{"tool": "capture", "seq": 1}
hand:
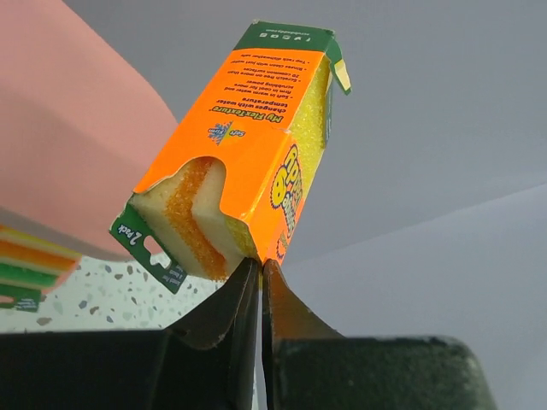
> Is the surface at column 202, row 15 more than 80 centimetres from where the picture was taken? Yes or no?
no
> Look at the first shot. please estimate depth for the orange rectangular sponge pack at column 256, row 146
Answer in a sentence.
The image puts the orange rectangular sponge pack at column 256, row 146 at a depth of 13.0 centimetres.
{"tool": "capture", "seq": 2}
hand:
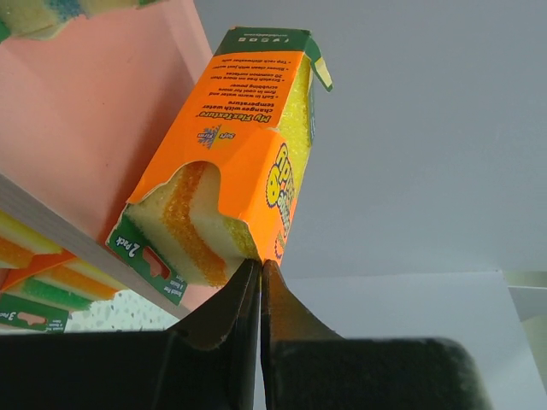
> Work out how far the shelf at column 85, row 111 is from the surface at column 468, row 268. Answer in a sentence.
The Euclidean distance from the shelf at column 85, row 111 to the surface at column 468, row 268 measures 102.6 centimetres.
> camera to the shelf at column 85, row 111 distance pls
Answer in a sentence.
Measured from the camera, the shelf at column 85, row 111 is 11.2 centimetres away.
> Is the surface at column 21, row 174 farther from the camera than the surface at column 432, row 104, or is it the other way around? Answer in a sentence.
Of the surface at column 21, row 174 and the surface at column 432, row 104, the more distant from the viewpoint is the surface at column 432, row 104.
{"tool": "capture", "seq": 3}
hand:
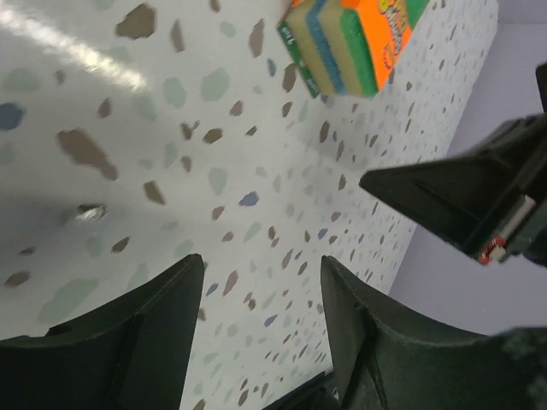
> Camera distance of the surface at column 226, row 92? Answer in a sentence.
The surface at column 226, row 92 has a depth from the camera of 18.9 centimetres.
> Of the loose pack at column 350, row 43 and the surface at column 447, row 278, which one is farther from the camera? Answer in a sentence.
Between the surface at column 447, row 278 and the loose pack at column 350, row 43, the more distant from the lens is the surface at column 447, row 278.
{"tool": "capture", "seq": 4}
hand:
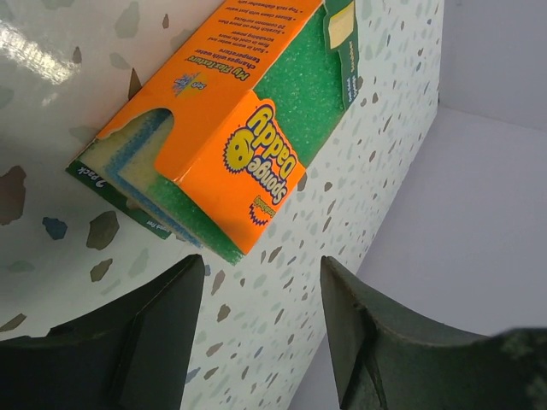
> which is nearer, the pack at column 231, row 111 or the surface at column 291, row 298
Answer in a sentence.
In the depth comparison of the pack at column 231, row 111 and the surface at column 291, row 298, the closer one is the pack at column 231, row 111.
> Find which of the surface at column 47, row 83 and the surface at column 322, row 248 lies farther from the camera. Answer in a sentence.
Of the two, the surface at column 47, row 83 and the surface at column 322, row 248, the farther is the surface at column 322, row 248.
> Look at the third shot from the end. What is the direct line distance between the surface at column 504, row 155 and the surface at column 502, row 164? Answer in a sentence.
The surface at column 502, row 164 lies at a distance from the surface at column 504, row 155 of about 2.4 centimetres.
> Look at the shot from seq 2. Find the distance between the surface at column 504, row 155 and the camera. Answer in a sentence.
The depth at the surface at column 504, row 155 is 48.9 centimetres.
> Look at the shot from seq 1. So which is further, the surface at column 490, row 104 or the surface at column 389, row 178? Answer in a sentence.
Seen from the camera, of the surface at column 490, row 104 and the surface at column 389, row 178 the further one is the surface at column 389, row 178.
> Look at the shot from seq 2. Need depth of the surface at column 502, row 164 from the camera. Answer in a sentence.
The range from the camera to the surface at column 502, row 164 is 50.8 centimetres.
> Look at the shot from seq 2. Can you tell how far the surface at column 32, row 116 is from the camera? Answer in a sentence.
From the look of it, the surface at column 32, row 116 is 9.2 centimetres from the camera.
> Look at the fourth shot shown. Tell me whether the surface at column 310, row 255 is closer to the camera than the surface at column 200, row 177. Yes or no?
no
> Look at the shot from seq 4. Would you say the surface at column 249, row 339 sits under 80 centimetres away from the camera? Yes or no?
yes
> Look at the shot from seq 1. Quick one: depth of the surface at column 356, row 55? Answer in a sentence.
Looking through the camera, the surface at column 356, row 55 is about 42.4 centimetres away.
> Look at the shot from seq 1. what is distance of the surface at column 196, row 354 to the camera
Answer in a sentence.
In camera coordinates, the surface at column 196, row 354 has a depth of 4.2 centimetres.
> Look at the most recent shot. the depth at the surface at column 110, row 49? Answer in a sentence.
The depth of the surface at column 110, row 49 is 11.8 centimetres.
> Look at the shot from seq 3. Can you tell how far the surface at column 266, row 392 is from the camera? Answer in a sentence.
The surface at column 266, row 392 is at a depth of 37.7 centimetres.
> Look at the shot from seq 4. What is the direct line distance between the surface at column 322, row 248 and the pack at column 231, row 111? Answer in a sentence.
From the surface at column 322, row 248 to the pack at column 231, row 111 it is 31.7 centimetres.
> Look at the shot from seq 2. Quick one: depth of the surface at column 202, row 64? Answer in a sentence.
From the look of it, the surface at column 202, row 64 is 21.9 centimetres from the camera.
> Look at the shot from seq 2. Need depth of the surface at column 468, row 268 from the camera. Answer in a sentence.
The depth at the surface at column 468, row 268 is 92.3 centimetres.
